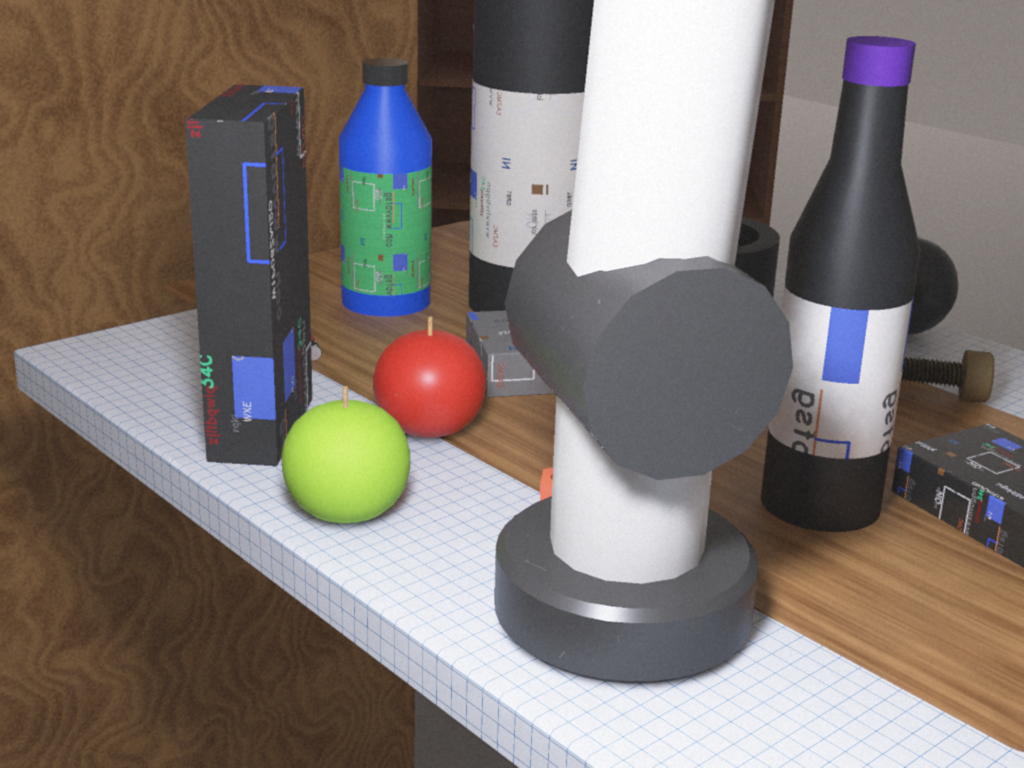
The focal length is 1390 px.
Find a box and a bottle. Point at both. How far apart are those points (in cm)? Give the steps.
Box: pixel (251, 269), depth ≈ 68.4 cm
Bottle: pixel (848, 306), depth ≈ 63.2 cm
Offset across the image ≈ 28.3 cm
Depth offset = 68.4 - 63.2 = 5.2 cm
Distance = √(offset across the image² + depth offset²) = √(28.3² + 5.2²) = 28.8 cm
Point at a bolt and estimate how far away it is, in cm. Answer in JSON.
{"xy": [954, 374], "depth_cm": 82.6}
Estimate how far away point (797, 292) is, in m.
0.65
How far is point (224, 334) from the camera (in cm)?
69.9
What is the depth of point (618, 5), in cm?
48.6
